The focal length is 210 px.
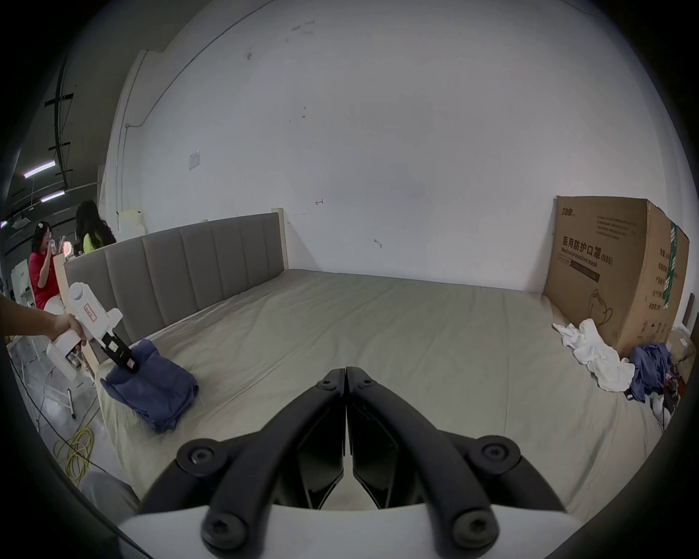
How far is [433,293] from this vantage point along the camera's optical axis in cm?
82.0

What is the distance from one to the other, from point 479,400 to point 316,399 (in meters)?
0.407

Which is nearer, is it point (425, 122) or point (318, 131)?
point (425, 122)

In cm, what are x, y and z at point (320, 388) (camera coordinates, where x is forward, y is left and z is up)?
(8.3, 1.3, -4.8)

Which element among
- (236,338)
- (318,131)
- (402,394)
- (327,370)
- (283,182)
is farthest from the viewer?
(283,182)

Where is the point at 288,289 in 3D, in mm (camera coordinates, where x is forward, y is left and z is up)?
(925, 279, -42)

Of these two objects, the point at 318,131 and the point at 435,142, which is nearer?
the point at 435,142

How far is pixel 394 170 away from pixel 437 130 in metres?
0.296

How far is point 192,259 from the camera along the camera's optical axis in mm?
670

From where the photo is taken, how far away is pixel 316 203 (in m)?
1.099

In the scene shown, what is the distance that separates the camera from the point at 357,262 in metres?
1.116

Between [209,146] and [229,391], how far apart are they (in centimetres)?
192.5

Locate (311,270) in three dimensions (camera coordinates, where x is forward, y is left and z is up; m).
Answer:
(1.212, 0.224, 0.054)

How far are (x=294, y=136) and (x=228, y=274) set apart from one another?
868 millimetres

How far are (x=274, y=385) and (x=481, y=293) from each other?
0.855 meters

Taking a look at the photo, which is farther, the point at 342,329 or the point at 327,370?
the point at 342,329

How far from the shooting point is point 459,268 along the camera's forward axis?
915 mm

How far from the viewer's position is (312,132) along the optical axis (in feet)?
3.155

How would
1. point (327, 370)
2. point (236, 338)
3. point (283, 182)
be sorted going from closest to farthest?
point (327, 370)
point (236, 338)
point (283, 182)

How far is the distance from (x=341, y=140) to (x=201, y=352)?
110.9 cm

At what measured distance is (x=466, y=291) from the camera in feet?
2.707

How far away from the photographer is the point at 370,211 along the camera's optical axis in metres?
1.003

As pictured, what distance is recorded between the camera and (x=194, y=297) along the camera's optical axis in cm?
69.2
